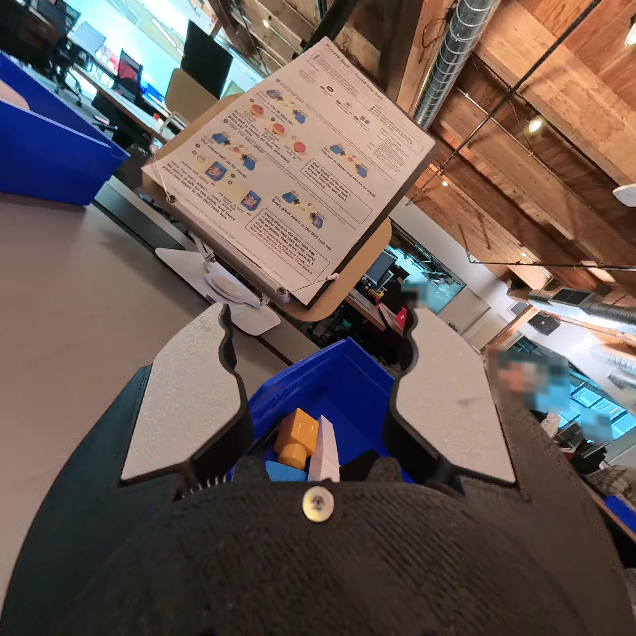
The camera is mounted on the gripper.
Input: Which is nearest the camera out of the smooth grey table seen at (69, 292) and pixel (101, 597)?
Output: pixel (101, 597)
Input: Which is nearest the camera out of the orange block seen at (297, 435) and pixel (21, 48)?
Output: the orange block seen at (297, 435)
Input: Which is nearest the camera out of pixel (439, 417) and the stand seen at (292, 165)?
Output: pixel (439, 417)
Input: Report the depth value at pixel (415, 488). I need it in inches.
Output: approx. 2.1 inches
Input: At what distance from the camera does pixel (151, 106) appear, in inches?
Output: approx. 134.2 inches
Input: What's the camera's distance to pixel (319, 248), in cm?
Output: approx. 40.8 centimetres
